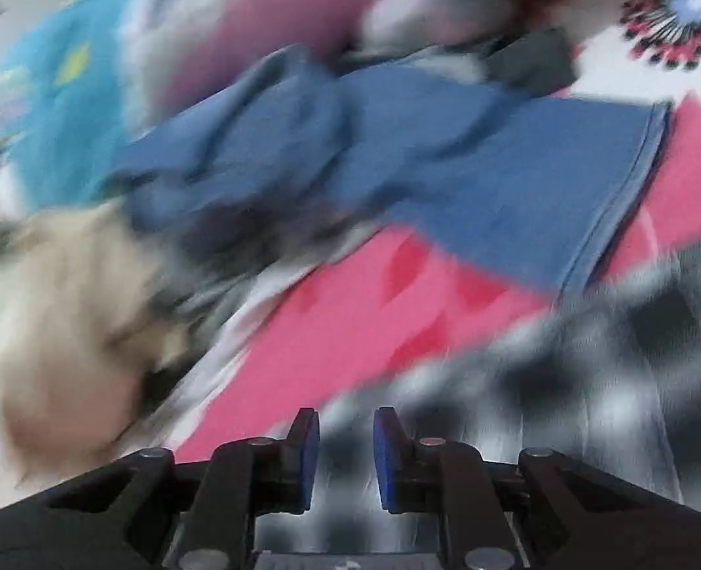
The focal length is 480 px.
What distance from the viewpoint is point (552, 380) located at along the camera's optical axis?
0.600 ft

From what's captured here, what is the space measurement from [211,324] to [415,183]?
0.244 metres

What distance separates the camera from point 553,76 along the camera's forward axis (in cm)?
28.5

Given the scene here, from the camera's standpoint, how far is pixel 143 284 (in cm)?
46.8

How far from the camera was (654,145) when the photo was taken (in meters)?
0.199

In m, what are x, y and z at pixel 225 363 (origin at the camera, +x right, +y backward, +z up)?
(-0.121, -0.464, -0.076)

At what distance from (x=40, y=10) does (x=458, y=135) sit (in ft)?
6.825

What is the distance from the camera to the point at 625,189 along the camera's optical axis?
0.669 ft

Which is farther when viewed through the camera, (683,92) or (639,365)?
(683,92)

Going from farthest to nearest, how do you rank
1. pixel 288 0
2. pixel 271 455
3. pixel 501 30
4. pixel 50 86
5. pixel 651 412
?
pixel 50 86, pixel 288 0, pixel 501 30, pixel 651 412, pixel 271 455

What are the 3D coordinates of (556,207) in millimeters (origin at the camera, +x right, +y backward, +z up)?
(108, -240, 41)

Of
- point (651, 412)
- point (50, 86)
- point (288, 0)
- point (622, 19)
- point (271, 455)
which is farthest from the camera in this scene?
point (50, 86)

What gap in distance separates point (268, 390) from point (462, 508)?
327 millimetres

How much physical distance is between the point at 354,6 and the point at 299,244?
237mm

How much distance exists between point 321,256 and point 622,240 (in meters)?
0.270

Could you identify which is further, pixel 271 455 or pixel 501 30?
pixel 501 30

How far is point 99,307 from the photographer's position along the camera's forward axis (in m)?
0.448

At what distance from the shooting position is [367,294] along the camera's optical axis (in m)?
0.346

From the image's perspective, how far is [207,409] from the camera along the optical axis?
0.449 metres

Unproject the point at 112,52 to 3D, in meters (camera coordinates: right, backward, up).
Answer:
(-0.271, -0.470, 0.268)

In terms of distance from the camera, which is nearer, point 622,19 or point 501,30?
point 622,19

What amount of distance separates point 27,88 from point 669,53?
0.727 metres

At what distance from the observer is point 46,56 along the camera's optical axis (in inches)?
20.72
